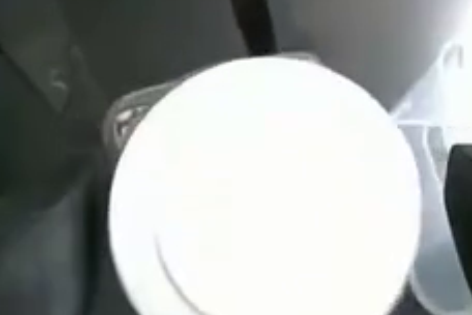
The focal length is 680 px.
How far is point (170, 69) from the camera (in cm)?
38.7
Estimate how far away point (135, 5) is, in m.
0.401
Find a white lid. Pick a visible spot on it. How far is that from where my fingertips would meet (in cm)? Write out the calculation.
Where the fingertips would meet: at (294, 183), depth ≈ 10.9 cm
White lid: at (263, 212), depth ≈ 8.9 cm
Ahead = object depth - fingertip depth = 8.9 - 10.9 = -2.0 cm
Right of the fingertips ≈ -0.6 cm
Down from the fingertips ≈ 0.0 cm
Distance = sqrt(ahead^2 + right^2 + down^2) = sqrt((-2.0)^2 + (-0.6)^2 + 0.0^2) = 2.1 cm
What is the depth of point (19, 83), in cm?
34.6
